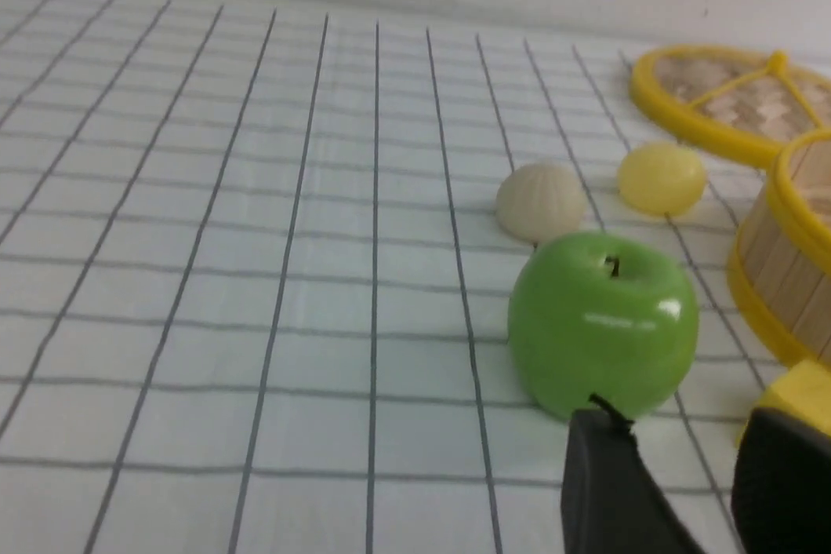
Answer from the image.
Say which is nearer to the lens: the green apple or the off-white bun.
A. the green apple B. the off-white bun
A
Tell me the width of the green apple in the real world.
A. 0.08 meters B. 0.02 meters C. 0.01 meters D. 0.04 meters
A
